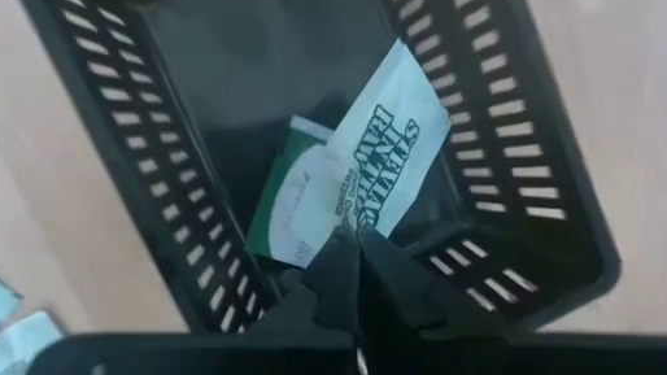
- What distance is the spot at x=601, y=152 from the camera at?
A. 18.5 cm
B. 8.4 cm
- A. 18.5 cm
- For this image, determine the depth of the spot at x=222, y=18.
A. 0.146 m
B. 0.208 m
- A. 0.146 m
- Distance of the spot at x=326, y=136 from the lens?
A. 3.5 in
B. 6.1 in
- B. 6.1 in
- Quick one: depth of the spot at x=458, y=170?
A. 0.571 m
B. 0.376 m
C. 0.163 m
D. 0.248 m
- C. 0.163 m
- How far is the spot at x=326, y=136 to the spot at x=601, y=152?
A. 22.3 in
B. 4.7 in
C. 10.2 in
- B. 4.7 in
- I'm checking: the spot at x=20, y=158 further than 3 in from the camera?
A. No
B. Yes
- B. Yes
